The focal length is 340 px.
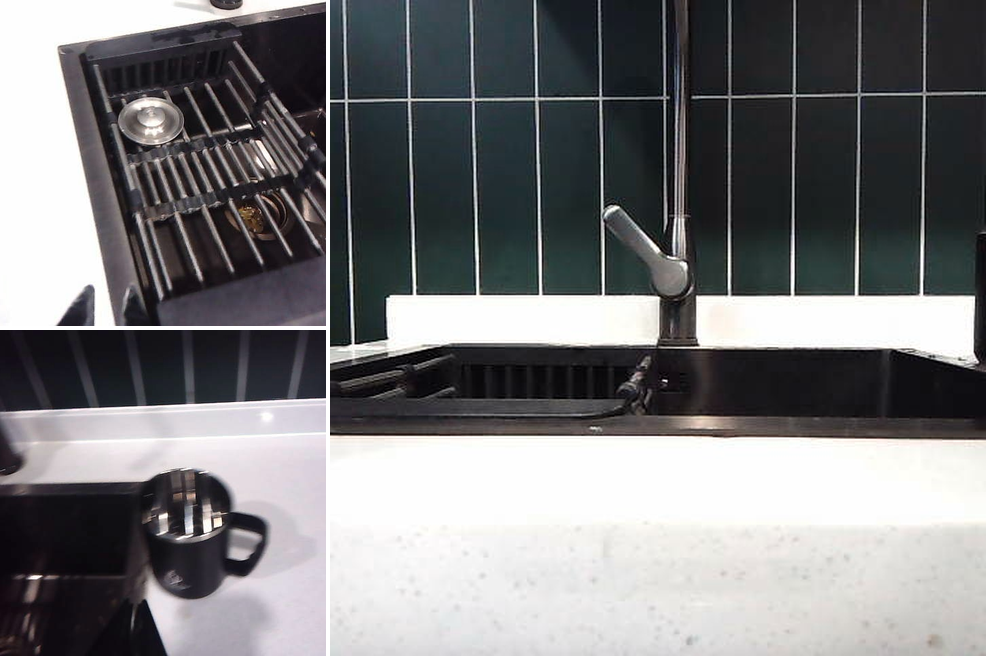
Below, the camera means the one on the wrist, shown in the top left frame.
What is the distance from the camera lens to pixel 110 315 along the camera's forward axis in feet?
0.81

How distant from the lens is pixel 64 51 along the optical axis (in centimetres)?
43.6

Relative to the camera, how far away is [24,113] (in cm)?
36.9

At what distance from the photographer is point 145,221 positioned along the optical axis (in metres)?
0.37

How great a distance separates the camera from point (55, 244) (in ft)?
0.91

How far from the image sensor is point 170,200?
386mm

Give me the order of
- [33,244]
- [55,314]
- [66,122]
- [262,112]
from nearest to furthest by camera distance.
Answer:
[55,314]
[33,244]
[66,122]
[262,112]

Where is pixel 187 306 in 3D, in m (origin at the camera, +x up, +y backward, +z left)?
(-0.104, -0.247, -0.017)

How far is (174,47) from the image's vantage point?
0.45 m

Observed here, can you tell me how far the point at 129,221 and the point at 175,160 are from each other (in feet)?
0.42

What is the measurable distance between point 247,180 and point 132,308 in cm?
34.1

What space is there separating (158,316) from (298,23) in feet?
1.49

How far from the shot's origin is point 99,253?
27.4 cm

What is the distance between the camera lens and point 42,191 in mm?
308

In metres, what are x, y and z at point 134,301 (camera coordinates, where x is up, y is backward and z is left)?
(-0.036, -0.088, 0.007)

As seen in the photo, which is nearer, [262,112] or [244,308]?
[244,308]

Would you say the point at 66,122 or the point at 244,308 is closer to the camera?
the point at 244,308

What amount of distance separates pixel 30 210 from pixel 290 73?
0.47 meters

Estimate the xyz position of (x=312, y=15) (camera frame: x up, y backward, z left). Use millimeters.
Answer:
(214, -505, -215)

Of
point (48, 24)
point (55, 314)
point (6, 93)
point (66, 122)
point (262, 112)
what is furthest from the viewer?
point (48, 24)

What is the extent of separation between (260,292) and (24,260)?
184mm

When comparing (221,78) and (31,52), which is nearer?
(31,52)

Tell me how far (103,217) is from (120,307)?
77 mm
